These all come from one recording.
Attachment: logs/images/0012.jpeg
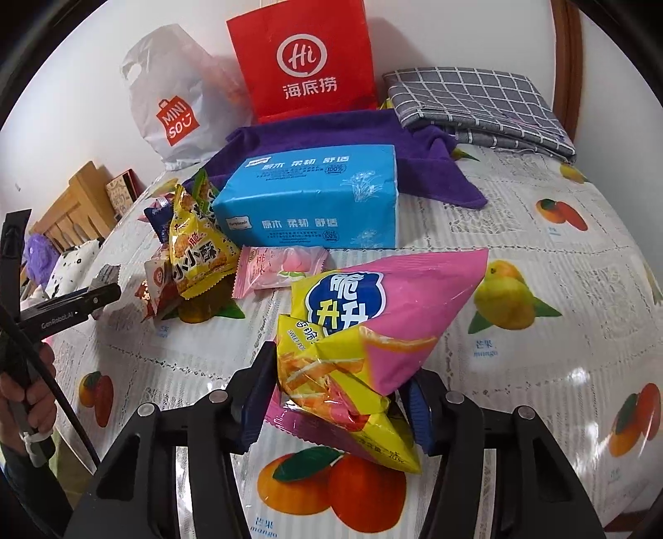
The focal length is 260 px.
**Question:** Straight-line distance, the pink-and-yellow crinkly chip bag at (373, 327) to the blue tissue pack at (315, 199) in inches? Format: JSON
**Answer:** {"value_in": 5.0}

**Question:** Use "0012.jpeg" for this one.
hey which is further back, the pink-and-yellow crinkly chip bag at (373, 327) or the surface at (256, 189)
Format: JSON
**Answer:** {"value": "surface at (256, 189)"}

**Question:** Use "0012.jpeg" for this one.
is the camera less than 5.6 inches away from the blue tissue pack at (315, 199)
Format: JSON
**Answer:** {"value": false}

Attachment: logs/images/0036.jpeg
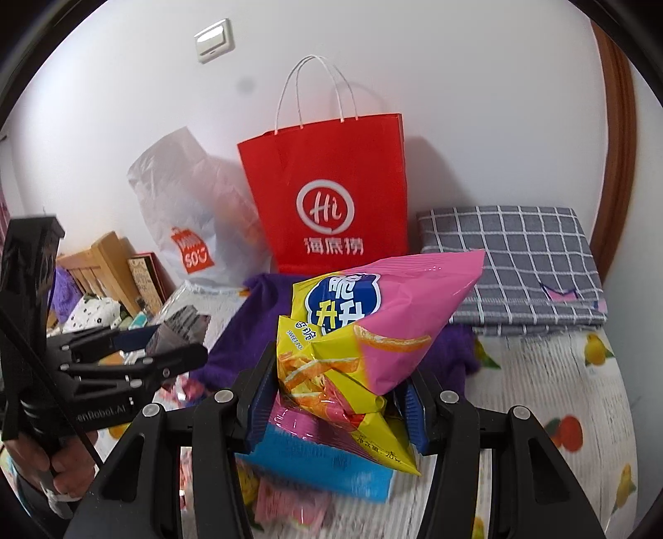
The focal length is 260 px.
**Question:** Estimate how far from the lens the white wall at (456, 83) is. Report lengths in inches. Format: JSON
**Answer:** {"value_in": 11.3}

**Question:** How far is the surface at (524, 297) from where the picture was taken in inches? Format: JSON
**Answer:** {"value_in": 11.4}

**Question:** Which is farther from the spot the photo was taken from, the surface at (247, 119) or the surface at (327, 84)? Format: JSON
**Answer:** {"value": "surface at (247, 119)"}

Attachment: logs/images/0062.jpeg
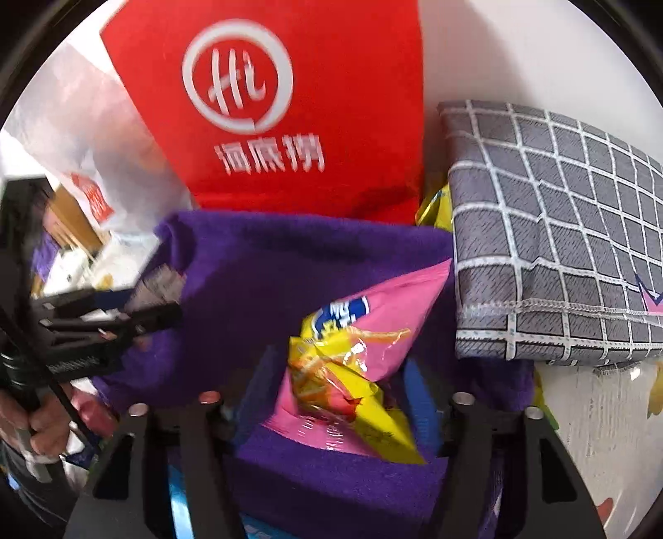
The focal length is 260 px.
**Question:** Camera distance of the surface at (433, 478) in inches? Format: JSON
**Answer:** {"value_in": 4.4}

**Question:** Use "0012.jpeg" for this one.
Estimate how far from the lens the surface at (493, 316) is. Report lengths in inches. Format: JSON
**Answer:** {"value_in": 6.0}

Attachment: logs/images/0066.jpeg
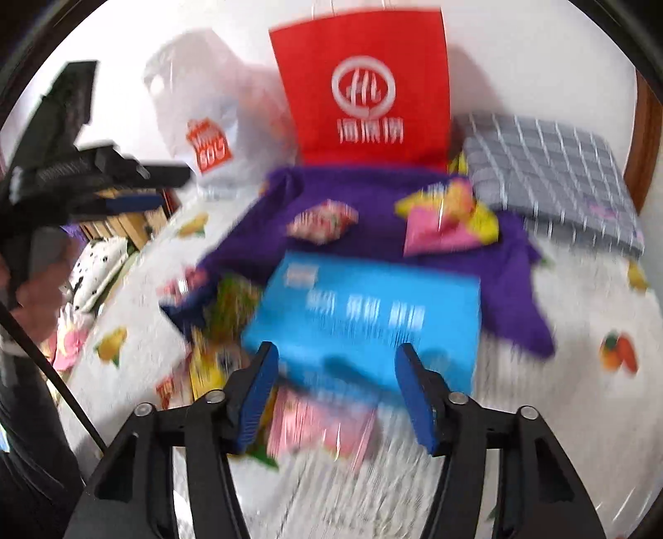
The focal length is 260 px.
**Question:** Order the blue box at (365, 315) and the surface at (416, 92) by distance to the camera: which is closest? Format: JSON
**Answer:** {"value": "blue box at (365, 315)"}

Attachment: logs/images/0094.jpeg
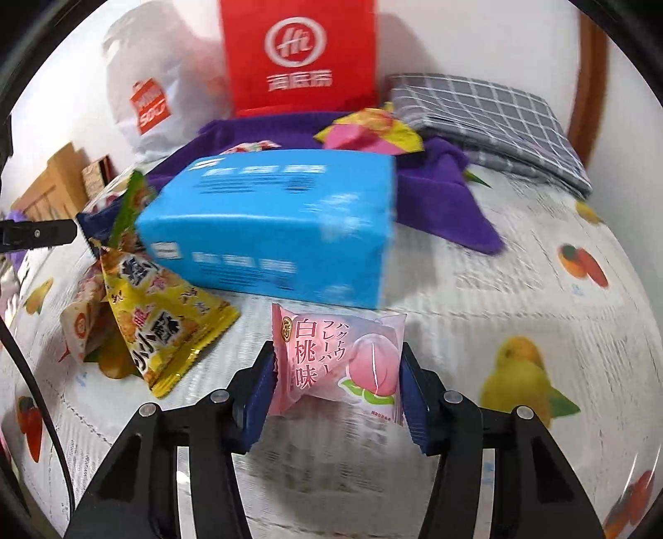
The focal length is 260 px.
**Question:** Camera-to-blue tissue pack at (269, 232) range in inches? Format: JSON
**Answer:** {"value_in": 4.4}

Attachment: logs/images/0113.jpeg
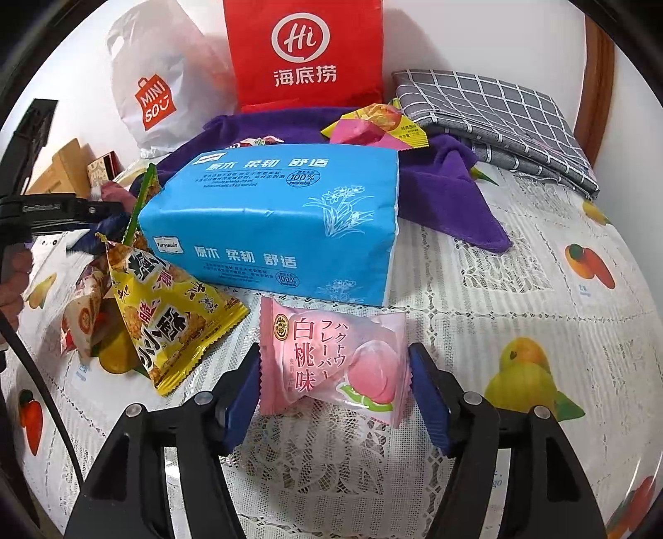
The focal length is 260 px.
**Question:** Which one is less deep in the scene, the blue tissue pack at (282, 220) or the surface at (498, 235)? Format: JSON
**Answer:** {"value": "blue tissue pack at (282, 220)"}

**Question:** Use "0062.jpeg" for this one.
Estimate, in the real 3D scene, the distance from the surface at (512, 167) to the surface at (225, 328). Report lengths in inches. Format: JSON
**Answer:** {"value_in": 10.6}

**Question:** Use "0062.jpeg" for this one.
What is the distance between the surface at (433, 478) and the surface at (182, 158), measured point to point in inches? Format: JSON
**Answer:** {"value_in": 12.3}

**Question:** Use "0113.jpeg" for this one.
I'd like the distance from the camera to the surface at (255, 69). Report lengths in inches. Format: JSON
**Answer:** {"value_in": 10.7}

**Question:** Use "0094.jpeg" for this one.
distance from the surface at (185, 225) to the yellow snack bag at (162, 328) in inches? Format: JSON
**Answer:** {"value_in": 2.2}

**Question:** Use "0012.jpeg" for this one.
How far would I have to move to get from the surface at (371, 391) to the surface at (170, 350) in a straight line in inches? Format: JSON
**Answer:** {"value_in": 6.8}

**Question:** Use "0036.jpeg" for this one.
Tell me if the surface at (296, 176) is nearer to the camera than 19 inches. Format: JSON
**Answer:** {"value": true}

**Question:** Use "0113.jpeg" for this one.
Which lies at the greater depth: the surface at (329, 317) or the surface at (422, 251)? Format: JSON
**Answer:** {"value": "surface at (422, 251)"}

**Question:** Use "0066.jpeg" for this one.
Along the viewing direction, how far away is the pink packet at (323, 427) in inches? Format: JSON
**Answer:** {"value_in": 6.1}

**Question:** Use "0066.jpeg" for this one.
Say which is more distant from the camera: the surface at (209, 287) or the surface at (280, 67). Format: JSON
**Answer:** {"value": "surface at (280, 67)"}

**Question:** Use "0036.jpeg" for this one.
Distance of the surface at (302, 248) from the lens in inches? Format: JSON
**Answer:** {"value_in": 16.2}

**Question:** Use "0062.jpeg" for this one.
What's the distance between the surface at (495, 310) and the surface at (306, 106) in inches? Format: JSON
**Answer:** {"value_in": 6.3}

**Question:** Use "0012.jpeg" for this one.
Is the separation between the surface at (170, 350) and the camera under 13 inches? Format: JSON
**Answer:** {"value": true}

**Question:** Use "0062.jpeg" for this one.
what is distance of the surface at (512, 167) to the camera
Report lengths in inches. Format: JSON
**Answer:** {"value_in": 6.0}

